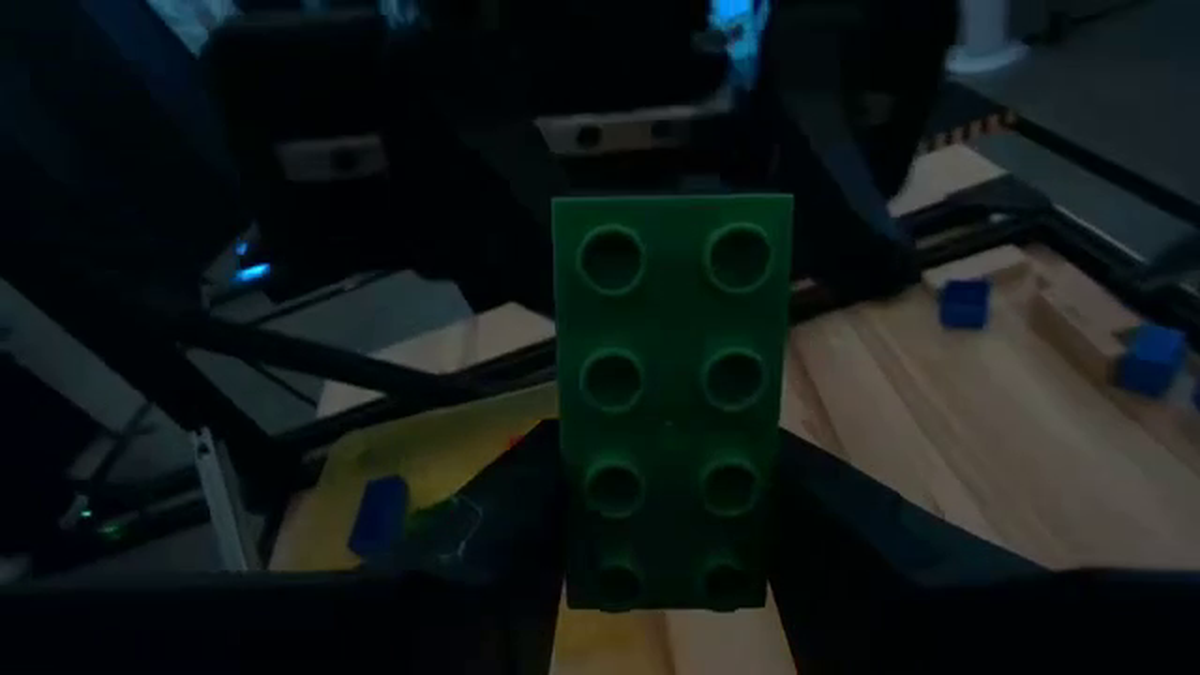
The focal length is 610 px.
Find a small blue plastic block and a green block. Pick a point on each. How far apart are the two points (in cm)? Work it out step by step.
Small blue plastic block: pixel (1152, 362), depth: about 37.3 cm
Green block: pixel (672, 263), depth: about 8.6 cm
Difference across the image: about 32.9 cm
Depth difference = 37.3 - 8.6 = 28.7 cm
Distance = sqrt(difference across the image^2 + depth difference^2) = sqrt(32.9^2 + 28.7^2) = 43.7 cm
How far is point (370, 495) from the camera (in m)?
0.510
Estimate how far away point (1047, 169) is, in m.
1.893
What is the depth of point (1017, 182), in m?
0.542
